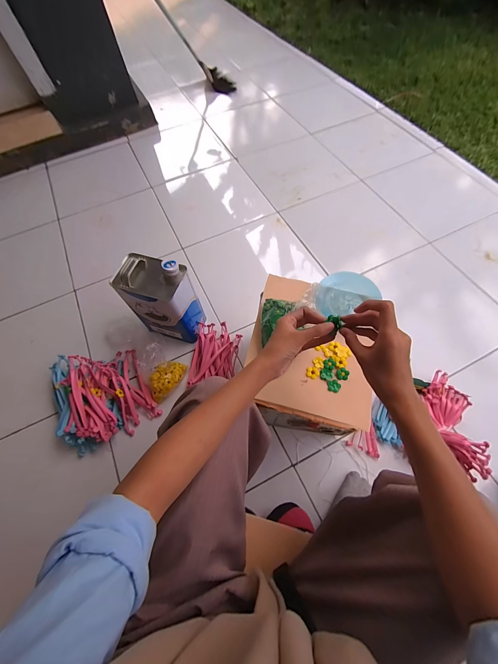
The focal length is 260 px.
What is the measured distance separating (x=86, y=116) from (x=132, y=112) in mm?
193

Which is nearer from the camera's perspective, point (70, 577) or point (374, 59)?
point (70, 577)

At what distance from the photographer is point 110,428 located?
636 mm

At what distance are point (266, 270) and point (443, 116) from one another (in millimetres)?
1584

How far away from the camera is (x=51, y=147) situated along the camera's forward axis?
45.45 inches

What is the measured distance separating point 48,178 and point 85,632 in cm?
146.8

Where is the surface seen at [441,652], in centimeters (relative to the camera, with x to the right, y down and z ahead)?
(18.5, 30.9, 25.3)

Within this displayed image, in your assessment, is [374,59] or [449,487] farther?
[374,59]

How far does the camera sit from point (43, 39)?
947 millimetres

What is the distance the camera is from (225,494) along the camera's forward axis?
358 mm

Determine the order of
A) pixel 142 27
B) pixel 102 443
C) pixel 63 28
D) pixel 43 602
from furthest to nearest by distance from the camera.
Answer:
pixel 142 27 > pixel 63 28 > pixel 102 443 > pixel 43 602

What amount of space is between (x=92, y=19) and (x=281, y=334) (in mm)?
1444

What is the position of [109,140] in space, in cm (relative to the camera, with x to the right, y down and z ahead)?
(-66.1, -90.5, 124.4)

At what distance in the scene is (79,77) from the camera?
106.7cm

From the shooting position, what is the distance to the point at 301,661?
7.17 inches

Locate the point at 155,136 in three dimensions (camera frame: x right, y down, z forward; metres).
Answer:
(-0.470, -0.984, 1.324)

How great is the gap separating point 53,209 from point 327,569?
54.00 inches

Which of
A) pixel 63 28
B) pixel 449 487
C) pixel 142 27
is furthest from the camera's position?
pixel 142 27

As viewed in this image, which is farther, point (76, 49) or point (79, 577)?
point (76, 49)

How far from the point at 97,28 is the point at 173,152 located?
0.558 meters

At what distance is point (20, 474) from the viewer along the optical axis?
66.6 centimetres

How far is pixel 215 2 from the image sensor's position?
1722mm

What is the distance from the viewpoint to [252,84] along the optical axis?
1409 millimetres
